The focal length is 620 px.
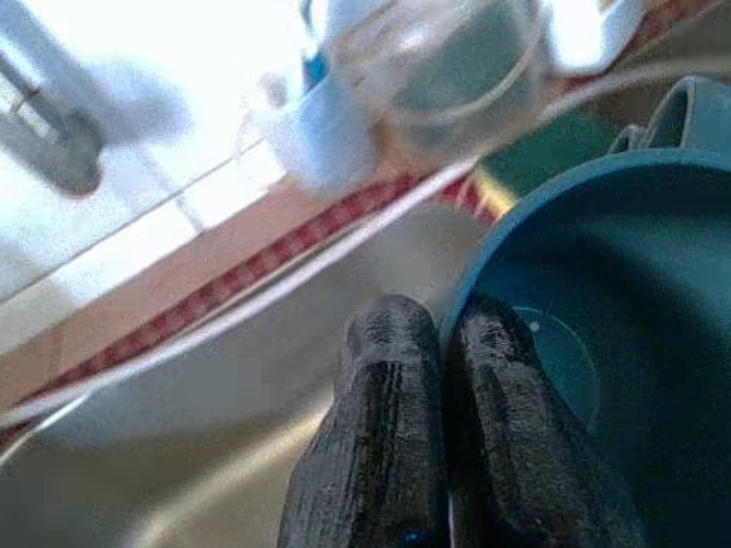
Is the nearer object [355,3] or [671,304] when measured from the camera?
[671,304]

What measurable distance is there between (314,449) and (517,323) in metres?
0.032

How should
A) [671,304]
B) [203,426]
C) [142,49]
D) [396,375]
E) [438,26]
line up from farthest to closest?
[203,426], [142,49], [438,26], [671,304], [396,375]

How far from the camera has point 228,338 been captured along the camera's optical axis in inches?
15.95

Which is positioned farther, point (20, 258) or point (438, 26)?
point (20, 258)

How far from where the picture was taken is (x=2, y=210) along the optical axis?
1.327ft

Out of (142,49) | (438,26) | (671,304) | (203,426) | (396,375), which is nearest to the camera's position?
(396,375)

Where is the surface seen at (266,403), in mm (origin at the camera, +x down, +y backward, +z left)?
(97, -455, 73)

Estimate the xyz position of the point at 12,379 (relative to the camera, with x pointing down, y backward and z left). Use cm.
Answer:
(7.4, -42.9, 24.4)

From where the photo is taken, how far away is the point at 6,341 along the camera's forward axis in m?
0.451

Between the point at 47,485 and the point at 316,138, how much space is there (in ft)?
0.943

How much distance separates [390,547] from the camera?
0.049 metres

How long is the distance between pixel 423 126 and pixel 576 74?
0.411 feet

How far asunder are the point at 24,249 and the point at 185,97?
0.152 m

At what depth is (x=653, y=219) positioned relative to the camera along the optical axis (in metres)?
0.103

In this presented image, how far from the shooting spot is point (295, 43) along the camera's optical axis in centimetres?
34.9

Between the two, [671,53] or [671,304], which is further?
[671,53]

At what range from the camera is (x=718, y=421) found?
10.9cm

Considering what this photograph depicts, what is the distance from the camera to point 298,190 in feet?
1.424

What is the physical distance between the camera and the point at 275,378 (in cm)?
44.5

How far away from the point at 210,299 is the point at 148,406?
0.281 ft

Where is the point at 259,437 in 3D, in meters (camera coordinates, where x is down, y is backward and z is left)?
(0.125, -0.466, 0.080)

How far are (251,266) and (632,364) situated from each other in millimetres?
313
